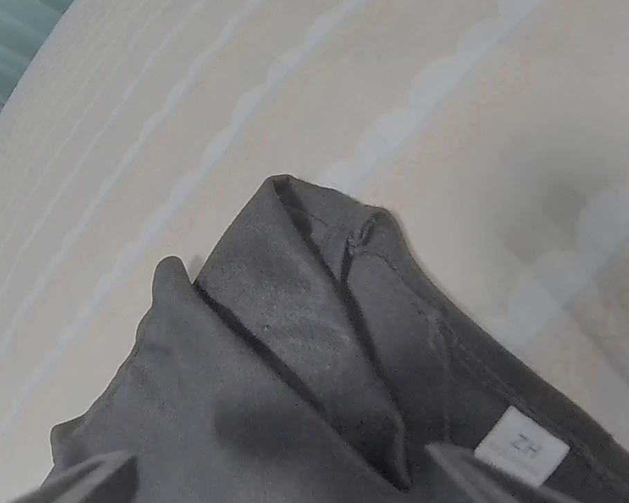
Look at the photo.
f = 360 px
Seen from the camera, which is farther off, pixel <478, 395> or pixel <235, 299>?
pixel <235, 299>

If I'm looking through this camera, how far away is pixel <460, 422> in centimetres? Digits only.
9.0

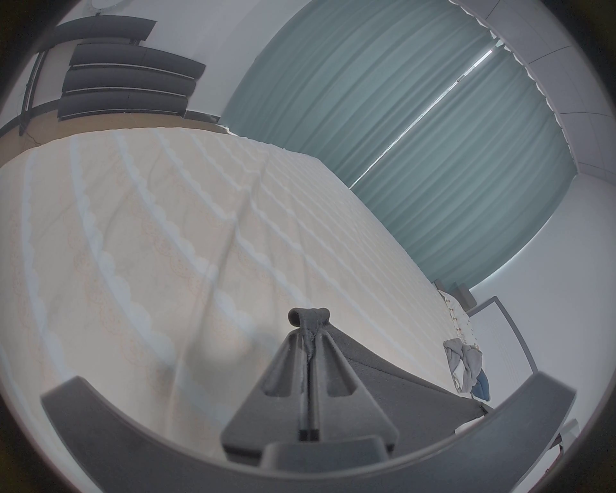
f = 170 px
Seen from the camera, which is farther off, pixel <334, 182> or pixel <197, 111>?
pixel <197, 111>

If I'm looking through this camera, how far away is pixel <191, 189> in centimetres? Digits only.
20.5

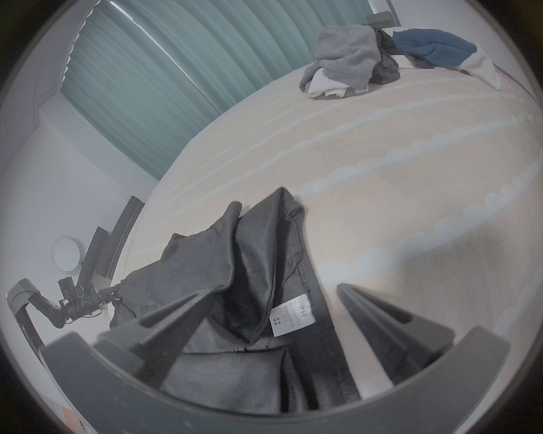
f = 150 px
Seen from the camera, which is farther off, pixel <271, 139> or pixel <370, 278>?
pixel <271, 139>

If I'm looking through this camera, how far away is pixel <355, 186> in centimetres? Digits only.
10.7

